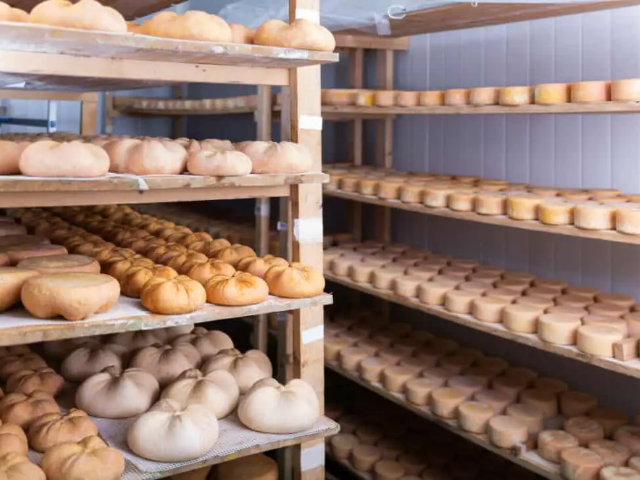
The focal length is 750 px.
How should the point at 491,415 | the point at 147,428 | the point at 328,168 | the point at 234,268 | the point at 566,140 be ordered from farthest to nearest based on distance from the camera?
the point at 328,168 → the point at 566,140 → the point at 491,415 → the point at 234,268 → the point at 147,428

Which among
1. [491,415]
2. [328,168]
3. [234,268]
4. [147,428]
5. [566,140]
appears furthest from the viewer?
[328,168]

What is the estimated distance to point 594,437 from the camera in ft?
8.72

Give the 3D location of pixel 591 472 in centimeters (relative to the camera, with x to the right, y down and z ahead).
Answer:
(88, 75, 244)

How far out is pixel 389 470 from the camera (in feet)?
10.5

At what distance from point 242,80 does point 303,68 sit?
0.21 m

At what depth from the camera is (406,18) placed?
3.38m

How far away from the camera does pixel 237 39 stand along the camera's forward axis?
2.28 m

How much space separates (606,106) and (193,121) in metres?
4.60

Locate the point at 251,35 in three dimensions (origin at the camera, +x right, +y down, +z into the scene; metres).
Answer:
(-0.21, -0.63, 2.32)

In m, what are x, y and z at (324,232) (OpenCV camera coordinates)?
(0.03, -0.05, 4.75)

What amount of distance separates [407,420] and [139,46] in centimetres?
244

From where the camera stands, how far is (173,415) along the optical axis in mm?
2000

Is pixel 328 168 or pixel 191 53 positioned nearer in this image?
pixel 191 53

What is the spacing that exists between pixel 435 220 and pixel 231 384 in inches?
85.5

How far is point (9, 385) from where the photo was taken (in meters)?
2.31

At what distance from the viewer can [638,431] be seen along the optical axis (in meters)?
2.66

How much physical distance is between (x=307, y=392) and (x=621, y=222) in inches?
46.8

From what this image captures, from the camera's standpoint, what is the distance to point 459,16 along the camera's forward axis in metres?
3.29

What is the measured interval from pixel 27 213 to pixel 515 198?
2.22 meters

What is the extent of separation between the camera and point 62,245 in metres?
2.57

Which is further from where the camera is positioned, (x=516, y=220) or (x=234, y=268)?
(x=516, y=220)
